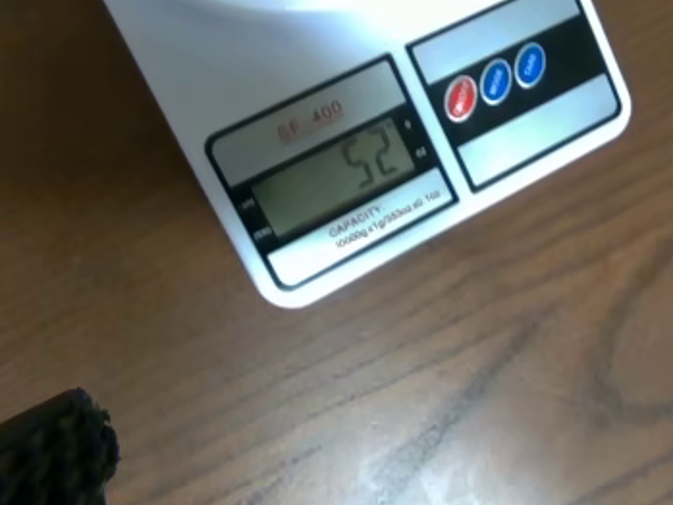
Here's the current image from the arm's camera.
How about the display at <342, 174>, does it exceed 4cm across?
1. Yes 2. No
2

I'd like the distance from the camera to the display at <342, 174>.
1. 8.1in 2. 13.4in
1

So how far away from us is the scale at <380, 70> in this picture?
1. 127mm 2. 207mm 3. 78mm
2

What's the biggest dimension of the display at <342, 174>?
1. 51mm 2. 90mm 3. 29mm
1

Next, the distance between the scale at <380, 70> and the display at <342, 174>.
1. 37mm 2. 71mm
1

